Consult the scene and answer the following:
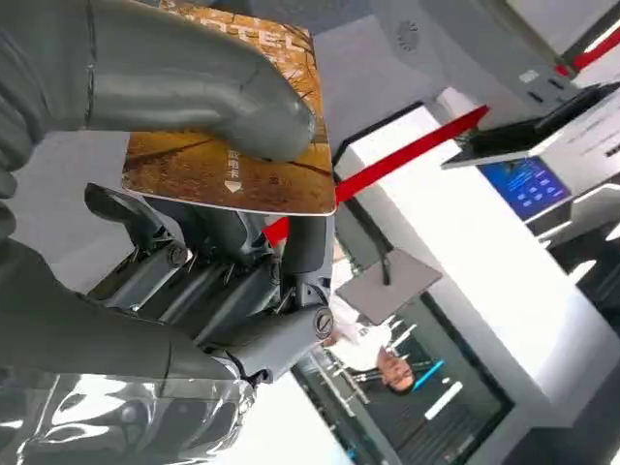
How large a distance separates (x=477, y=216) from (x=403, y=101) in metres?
1.108

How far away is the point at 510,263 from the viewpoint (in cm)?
320.3

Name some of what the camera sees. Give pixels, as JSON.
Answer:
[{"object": "card", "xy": [254, 182]}]

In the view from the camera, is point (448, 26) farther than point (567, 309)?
No

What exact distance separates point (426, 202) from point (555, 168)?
172.62 inches

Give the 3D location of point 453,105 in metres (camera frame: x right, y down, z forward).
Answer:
(1.227, -1.089, 3.607)

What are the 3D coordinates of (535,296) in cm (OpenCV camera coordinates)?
(167.9, 48.2, 314.3)

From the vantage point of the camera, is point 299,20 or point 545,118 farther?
point 299,20

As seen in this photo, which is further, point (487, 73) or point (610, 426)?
point (610, 426)

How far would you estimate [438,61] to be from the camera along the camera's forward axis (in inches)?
49.78

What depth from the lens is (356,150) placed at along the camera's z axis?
3416mm

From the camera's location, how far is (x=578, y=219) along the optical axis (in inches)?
235.39

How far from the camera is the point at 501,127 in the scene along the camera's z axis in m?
1.224

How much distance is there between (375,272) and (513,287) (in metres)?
2.124

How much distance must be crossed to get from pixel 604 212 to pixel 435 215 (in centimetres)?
415.1

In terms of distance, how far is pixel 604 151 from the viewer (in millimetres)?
5860

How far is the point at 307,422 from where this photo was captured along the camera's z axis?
2.852 meters

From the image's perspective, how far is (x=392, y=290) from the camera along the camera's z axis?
1407 millimetres
